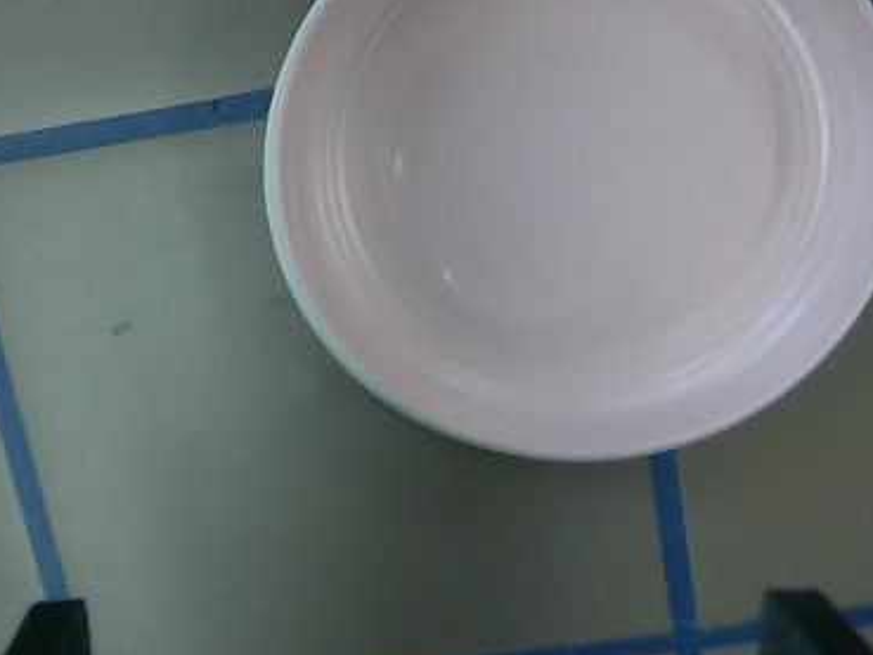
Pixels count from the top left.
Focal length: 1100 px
The gripper needs to line up with the plate at pixel 587,150; what side-to-side move does that take? Answer: Looks like 7.5 centimeters to the right.
If the end effector travels 10 centimeters straight along where it's pointed, does it stop short of the plate at pixel 587,150? (Y/N) Answer: Y.
